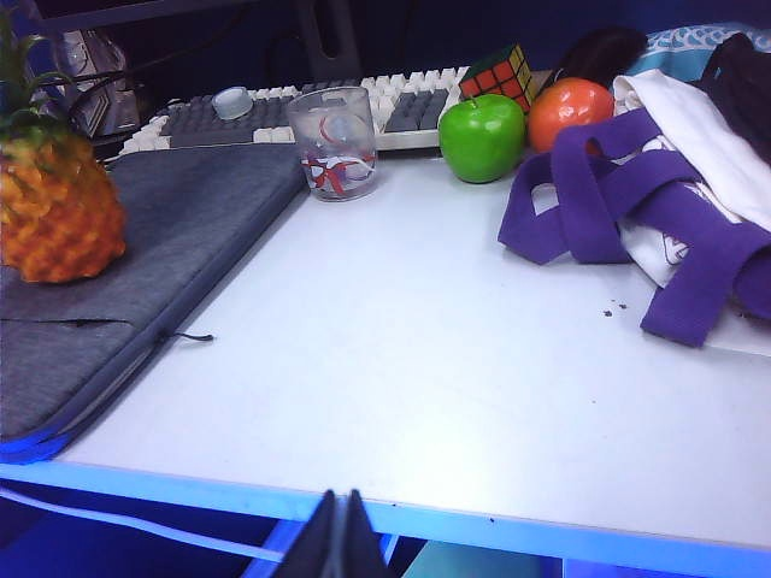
What advance is still needed to bring the fingertips level with the pineapple at (63, 217) in mm?
Answer: about 311 millimeters
How far laterally do the gripper fingers have to travel to be aligned with the pineapple at (63, 217) in mm?
Answer: 244 millimeters to the left
